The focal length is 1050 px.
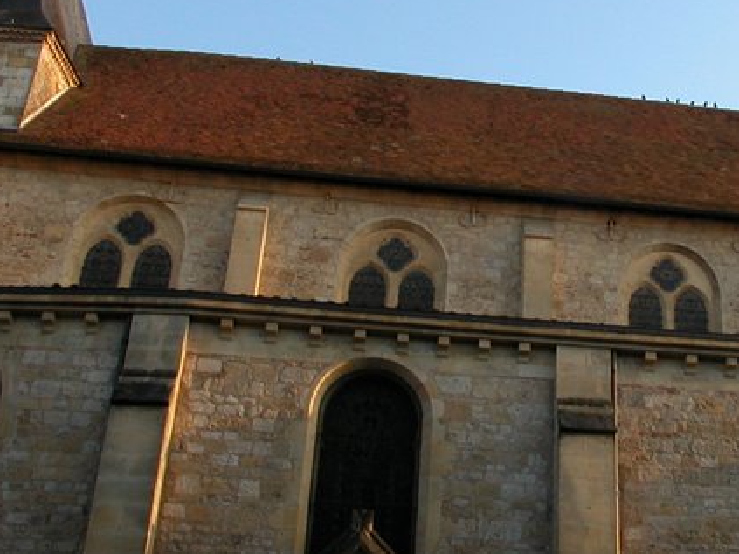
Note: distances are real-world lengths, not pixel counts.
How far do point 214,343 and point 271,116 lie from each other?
906 cm

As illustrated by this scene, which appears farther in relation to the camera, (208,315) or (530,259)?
(530,259)

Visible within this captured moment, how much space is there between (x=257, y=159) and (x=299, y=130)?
74.0 inches

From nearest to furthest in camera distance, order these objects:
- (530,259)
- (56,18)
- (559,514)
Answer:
(559,514), (530,259), (56,18)

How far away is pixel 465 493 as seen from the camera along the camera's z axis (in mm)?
12222

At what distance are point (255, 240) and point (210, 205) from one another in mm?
1173

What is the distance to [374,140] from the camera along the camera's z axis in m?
20.3

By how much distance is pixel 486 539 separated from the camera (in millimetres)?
12025

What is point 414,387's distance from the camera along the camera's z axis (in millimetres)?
12749

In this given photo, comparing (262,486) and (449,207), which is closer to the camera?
(262,486)

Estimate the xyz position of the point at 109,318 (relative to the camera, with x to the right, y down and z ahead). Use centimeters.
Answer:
(-299, 46, 1312)

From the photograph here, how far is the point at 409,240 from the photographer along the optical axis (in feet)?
61.2

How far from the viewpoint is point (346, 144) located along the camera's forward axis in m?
20.0

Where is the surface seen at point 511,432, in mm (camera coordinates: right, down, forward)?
(1701, 1841, 12487)

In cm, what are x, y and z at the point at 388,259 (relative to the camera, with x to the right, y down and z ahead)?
(38, -32, 1852)

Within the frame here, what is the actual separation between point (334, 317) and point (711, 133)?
1312 centimetres

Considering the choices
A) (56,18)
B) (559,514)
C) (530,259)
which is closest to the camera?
(559,514)

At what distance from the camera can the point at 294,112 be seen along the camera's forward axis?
2137 centimetres

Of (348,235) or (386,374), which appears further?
(348,235)

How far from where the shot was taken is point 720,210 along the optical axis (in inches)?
712

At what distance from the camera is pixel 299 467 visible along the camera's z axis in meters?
12.4

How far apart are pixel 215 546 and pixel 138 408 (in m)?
1.73

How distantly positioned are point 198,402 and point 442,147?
9135mm
